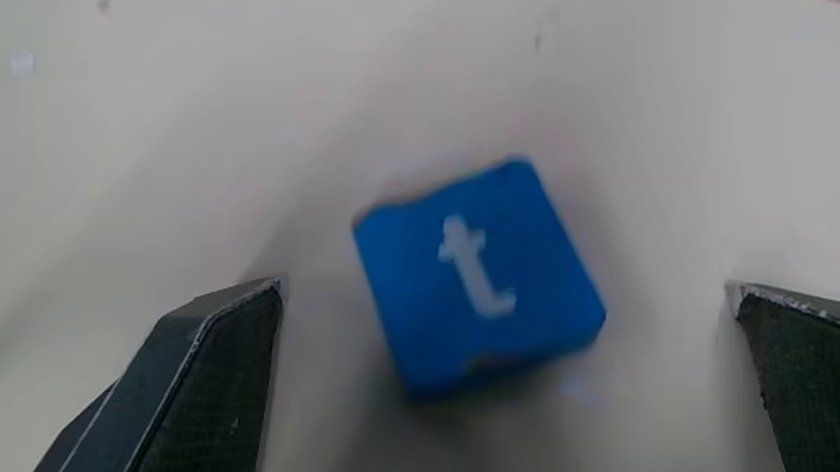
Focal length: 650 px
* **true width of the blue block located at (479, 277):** 30 millimeters
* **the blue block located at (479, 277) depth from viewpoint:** 94 millimeters
